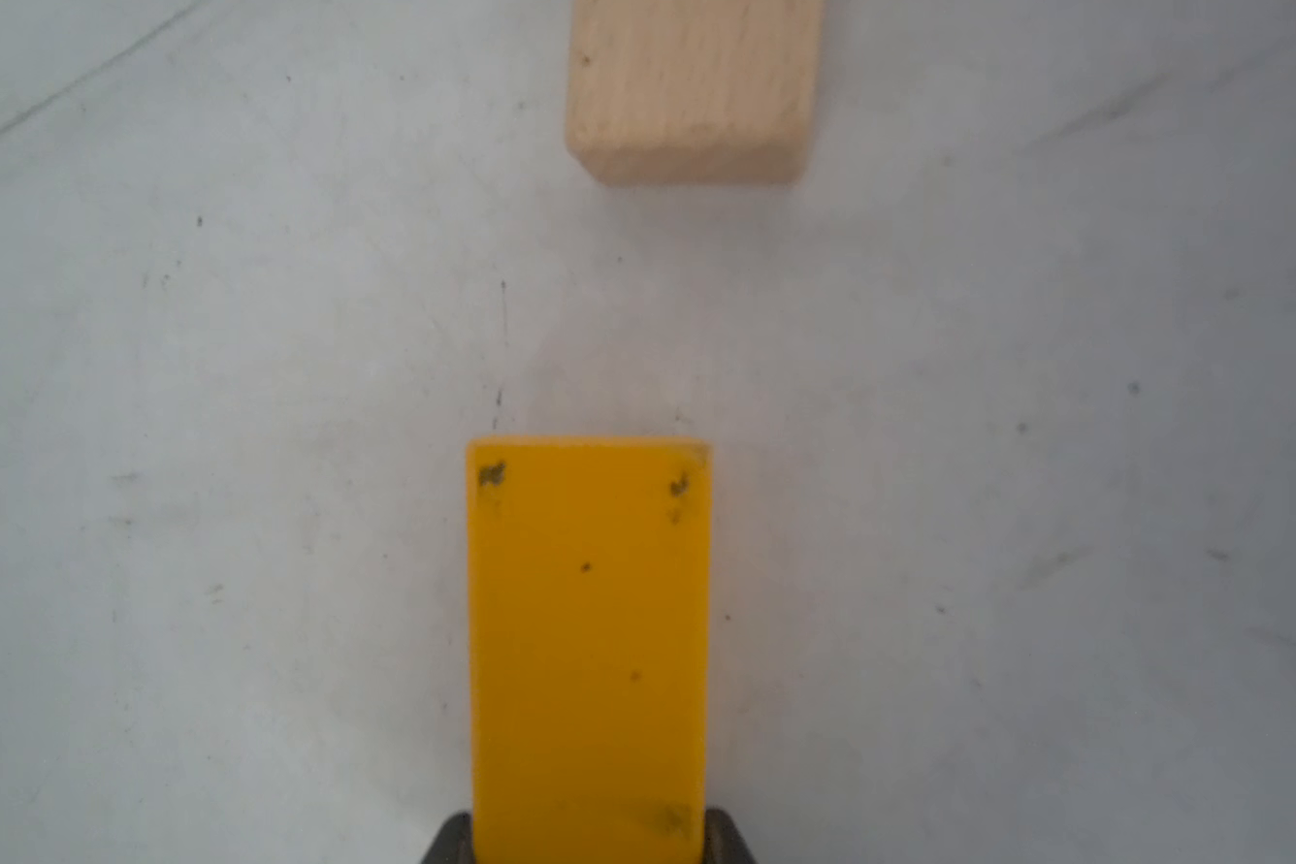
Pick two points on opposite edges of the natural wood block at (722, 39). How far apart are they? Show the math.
Actual size ≈ 2.8 cm
Opposite edges: (572, 32), (821, 44)
Size in pixels = √((821 - 572)² + (44 - 32)²) = 249 px
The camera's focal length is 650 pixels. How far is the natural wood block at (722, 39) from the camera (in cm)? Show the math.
Depth = focal length × actual size / size in pixels = 650 × 2.8 / 249 = 7.3 cm
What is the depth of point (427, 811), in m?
0.108
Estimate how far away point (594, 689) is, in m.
0.079
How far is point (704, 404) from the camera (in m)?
0.089
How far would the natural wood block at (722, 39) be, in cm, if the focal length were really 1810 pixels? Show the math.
Depth = focal length × actual size / size in pixels = 1810 × 2.8 / 249 = 20.4 cm
